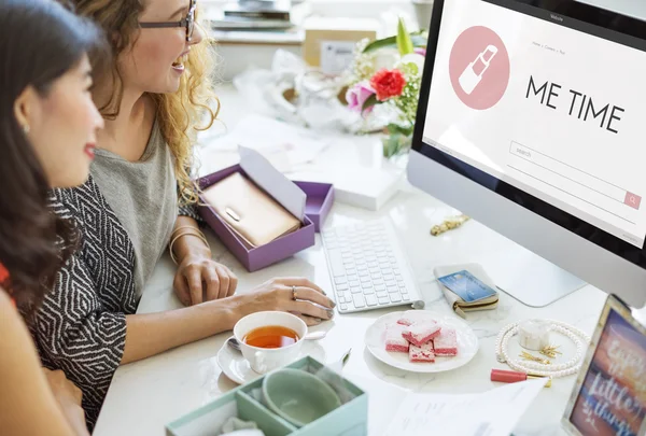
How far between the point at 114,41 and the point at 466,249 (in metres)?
0.76

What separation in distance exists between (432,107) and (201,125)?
28.6 inches

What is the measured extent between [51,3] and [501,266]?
913 millimetres

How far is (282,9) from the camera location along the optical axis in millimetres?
2395

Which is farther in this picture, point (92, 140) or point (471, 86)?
point (471, 86)

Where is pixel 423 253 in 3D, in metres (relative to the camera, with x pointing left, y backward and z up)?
(-0.19, -1.51, -0.07)

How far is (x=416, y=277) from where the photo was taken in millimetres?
1421

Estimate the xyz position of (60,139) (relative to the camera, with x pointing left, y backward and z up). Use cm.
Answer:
(30, -91, 9)

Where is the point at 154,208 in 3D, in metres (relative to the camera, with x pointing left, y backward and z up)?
(0.32, -1.49, 0.02)

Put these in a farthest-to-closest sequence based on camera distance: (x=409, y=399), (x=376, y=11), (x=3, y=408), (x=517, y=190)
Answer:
(x=376, y=11)
(x=517, y=190)
(x=409, y=399)
(x=3, y=408)

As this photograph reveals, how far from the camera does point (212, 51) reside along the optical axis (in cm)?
176

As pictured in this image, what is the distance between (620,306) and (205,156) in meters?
1.19

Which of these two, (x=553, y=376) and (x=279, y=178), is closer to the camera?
(x=553, y=376)

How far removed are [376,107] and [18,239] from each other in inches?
52.3

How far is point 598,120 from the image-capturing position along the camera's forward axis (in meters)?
1.17

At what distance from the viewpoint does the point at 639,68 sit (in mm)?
1102

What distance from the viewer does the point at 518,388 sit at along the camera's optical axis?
3.18 ft

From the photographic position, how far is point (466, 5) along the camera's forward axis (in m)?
1.34

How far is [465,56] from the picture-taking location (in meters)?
1.37

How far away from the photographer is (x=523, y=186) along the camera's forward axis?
1.31 m

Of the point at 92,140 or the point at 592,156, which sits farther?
the point at 592,156

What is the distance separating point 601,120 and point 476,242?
0.44 metres

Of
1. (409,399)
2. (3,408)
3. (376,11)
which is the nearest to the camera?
(3,408)
